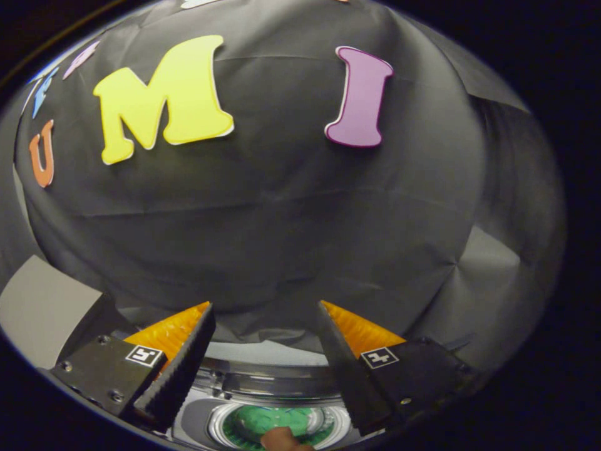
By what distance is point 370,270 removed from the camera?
0.578m

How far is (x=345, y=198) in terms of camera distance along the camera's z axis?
0.464 m

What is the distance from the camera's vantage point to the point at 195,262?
53.1 cm

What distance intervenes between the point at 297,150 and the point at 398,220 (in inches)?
12.54

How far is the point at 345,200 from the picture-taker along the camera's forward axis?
1.533ft

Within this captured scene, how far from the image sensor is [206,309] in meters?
0.121

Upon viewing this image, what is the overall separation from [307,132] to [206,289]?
24.59 inches

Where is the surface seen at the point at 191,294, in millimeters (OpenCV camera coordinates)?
(-388, 291, 618)

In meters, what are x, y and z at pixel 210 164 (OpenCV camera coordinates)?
(-0.181, -0.146, 0.366)

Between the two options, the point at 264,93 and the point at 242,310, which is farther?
the point at 242,310

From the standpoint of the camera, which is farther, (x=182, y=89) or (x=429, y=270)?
(x=429, y=270)

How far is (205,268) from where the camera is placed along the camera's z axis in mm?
549

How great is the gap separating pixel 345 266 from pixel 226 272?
14.09 inches

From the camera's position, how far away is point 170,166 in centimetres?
34.9

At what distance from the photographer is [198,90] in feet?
0.822

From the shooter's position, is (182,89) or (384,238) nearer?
(182,89)

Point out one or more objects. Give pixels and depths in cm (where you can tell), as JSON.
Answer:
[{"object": "black cloth wall", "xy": [265, 220], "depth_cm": 47.6}, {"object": "dark curved band", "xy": [271, 376]}, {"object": "grey panel", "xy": [39, 307]}]

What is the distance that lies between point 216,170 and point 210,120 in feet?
0.409
